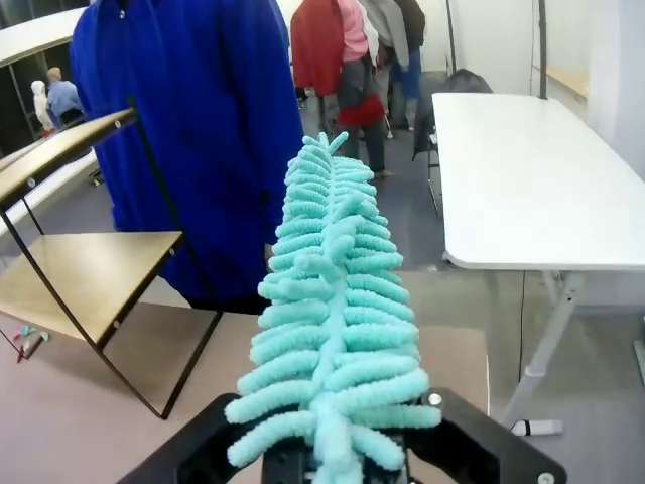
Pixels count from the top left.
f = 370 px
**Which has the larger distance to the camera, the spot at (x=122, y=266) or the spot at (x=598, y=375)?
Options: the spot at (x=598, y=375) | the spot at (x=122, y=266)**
the spot at (x=598, y=375)

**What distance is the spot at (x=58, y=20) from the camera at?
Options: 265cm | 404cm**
404cm

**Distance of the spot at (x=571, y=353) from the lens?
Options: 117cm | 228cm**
117cm

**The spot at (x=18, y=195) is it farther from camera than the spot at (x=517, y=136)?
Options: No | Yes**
No

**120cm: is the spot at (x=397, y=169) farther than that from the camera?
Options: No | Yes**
Yes

